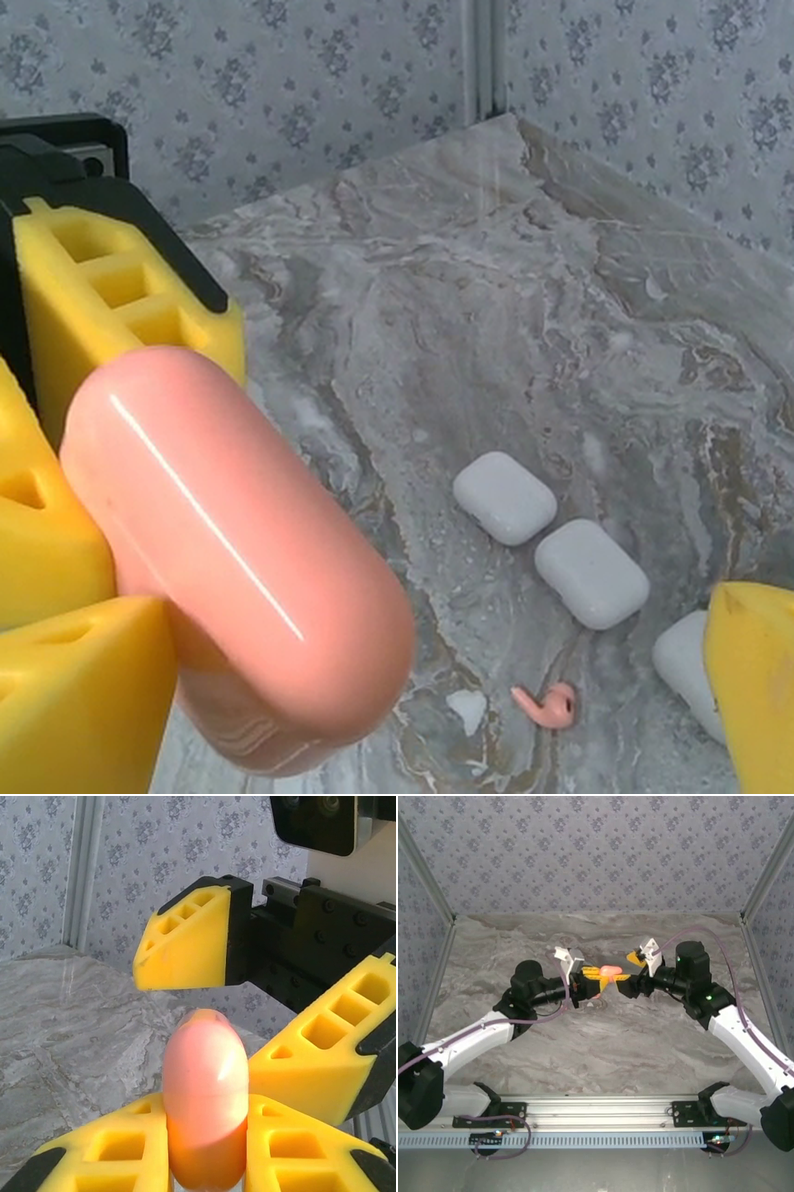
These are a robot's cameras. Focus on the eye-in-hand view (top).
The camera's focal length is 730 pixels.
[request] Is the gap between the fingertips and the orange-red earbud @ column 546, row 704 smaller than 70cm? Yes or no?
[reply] Yes.
